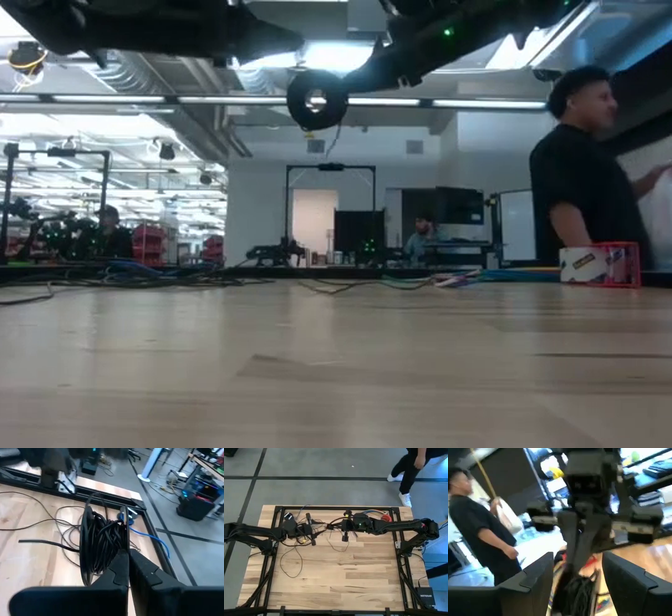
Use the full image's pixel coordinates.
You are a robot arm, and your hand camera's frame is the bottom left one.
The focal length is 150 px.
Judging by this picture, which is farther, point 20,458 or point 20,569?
point 20,569

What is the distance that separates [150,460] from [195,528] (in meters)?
1.644

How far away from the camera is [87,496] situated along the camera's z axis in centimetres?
54.9

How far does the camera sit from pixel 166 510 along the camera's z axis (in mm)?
2578

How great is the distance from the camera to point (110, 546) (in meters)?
0.130

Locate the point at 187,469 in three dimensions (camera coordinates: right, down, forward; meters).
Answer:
(1.895, -1.578, 3.726)

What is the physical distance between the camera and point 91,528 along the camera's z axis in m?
0.132

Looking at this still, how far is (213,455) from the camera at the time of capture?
3.024 m

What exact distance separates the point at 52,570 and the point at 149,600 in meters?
0.308

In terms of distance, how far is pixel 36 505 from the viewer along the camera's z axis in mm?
450

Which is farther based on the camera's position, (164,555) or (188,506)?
(188,506)

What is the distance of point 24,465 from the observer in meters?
0.569

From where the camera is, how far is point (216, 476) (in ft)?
8.180

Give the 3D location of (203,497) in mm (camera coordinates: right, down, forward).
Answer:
(1634, -615, 2656)

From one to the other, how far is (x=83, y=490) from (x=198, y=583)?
1.638 m

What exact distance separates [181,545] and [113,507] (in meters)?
1.720

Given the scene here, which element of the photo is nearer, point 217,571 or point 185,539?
point 217,571
